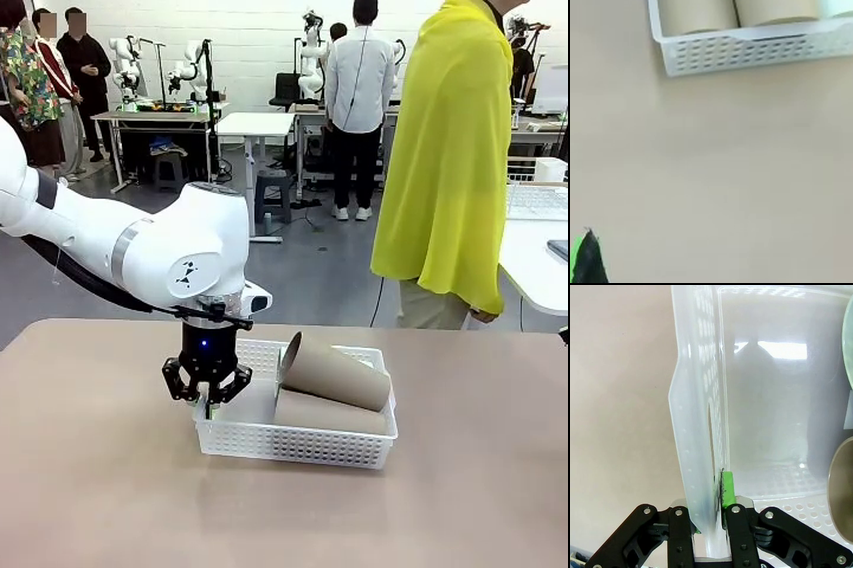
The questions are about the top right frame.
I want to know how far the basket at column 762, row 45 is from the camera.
The depth is 388 millimetres.
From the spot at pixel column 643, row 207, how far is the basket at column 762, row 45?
Close to 163 millimetres.
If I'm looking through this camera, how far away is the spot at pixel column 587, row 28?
I'd say 440 millimetres.
